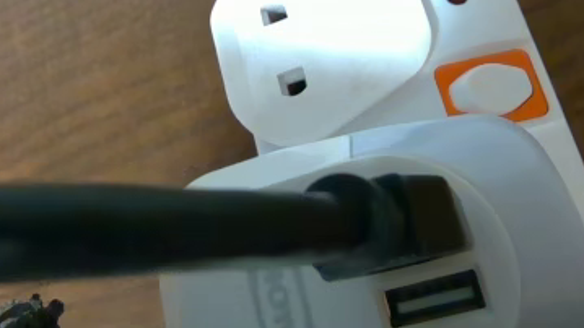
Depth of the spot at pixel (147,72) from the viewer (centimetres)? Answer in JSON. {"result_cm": 16.1}
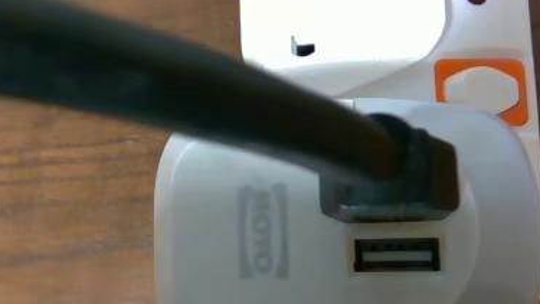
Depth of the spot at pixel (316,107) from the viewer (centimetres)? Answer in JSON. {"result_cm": 3.1}
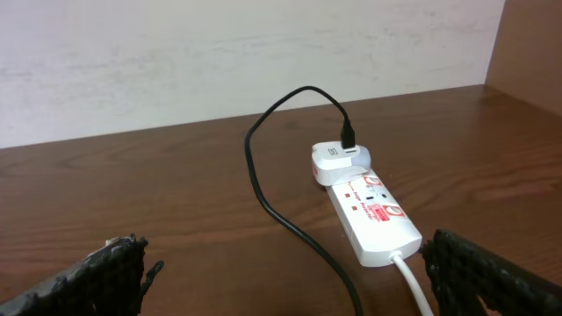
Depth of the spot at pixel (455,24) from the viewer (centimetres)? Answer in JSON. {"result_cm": 57.8}
